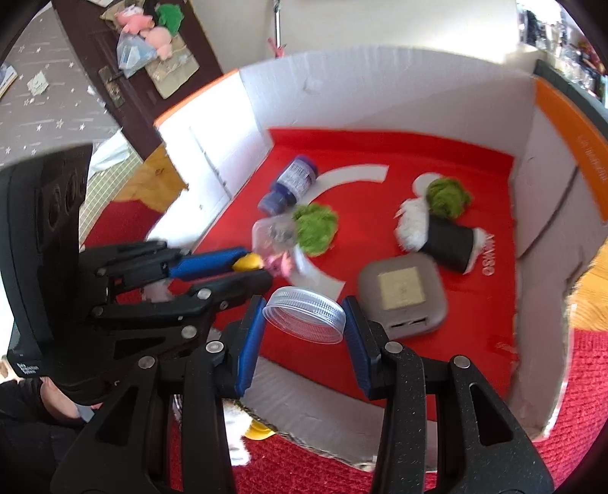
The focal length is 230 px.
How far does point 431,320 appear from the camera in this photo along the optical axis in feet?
0.338

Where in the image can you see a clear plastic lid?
(306,315)

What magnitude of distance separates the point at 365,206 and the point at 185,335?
15.5 cm

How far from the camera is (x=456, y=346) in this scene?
0.104 m

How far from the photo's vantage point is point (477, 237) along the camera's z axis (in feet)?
0.399

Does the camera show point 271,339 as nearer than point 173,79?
Yes

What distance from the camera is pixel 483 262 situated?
4.99 inches

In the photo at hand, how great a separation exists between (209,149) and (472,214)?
0.235m

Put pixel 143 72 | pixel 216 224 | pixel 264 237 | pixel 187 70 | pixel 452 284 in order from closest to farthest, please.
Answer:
pixel 452 284, pixel 264 237, pixel 216 224, pixel 143 72, pixel 187 70

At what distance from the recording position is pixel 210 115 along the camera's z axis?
18.4cm

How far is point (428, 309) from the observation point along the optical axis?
106 mm

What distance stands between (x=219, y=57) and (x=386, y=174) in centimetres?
166.8

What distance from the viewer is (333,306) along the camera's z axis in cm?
10.5

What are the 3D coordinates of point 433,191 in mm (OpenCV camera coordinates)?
(94, -38, 147)

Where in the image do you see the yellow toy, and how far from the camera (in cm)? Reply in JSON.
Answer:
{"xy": [249, 261], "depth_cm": 14.5}

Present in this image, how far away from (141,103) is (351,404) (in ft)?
4.722

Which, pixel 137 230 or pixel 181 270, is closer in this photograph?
pixel 181 270

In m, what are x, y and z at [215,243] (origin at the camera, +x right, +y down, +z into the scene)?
(-0.078, -0.002, 0.203)

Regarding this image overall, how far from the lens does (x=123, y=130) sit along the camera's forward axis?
83.5cm
